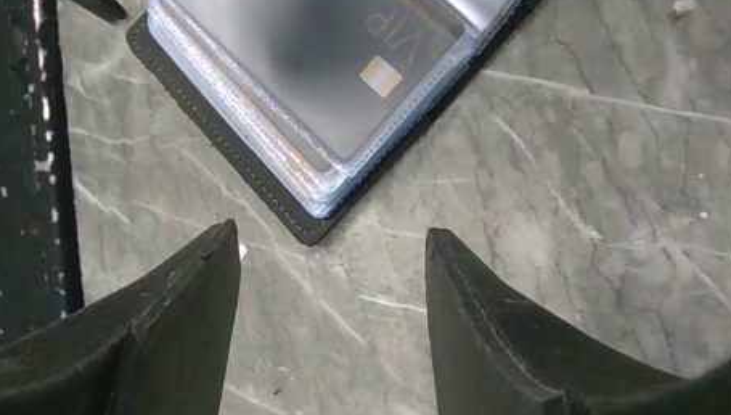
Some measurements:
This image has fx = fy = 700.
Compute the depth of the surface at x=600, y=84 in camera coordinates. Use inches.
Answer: 8 in
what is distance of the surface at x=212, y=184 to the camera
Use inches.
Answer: 10 in
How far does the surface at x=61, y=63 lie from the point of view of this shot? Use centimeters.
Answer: 27 cm
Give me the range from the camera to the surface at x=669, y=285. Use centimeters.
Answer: 19 cm
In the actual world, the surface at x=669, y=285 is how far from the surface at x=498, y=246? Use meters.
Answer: 0.05 m
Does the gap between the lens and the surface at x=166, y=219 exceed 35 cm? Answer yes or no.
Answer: no
